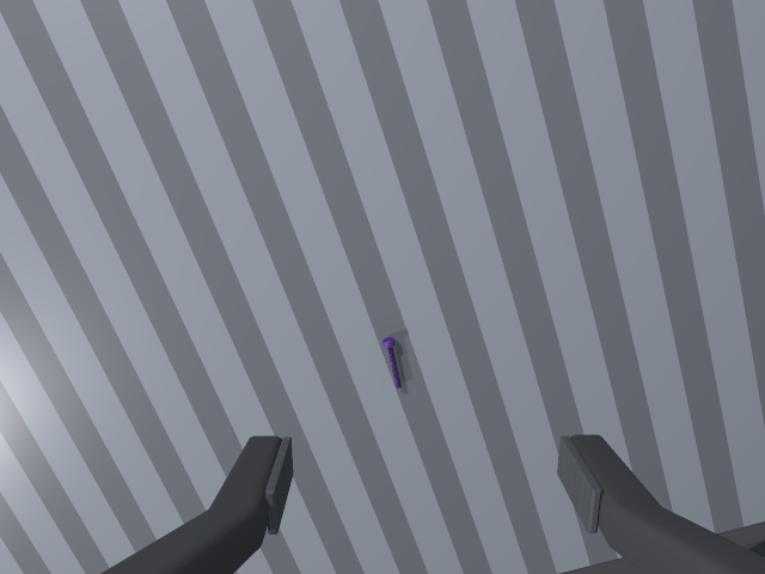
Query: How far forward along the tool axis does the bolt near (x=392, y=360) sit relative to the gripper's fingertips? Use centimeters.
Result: 11.9
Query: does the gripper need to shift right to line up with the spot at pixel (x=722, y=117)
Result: yes
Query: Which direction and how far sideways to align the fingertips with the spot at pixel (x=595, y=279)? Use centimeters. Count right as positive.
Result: 8.5
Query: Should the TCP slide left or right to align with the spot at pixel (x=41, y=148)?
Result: left
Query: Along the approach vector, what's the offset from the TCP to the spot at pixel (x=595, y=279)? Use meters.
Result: 0.120
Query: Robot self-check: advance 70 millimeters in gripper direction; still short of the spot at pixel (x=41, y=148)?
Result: yes
